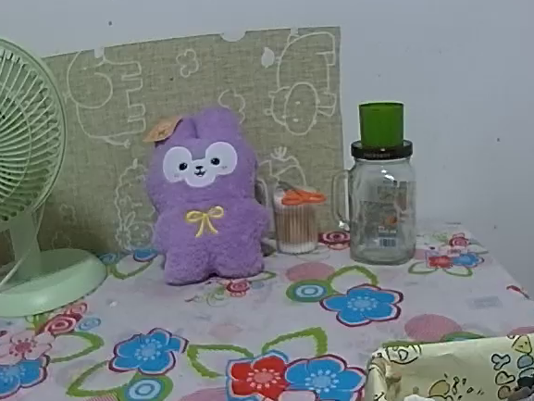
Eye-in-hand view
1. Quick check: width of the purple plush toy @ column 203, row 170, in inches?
4.9 inches.
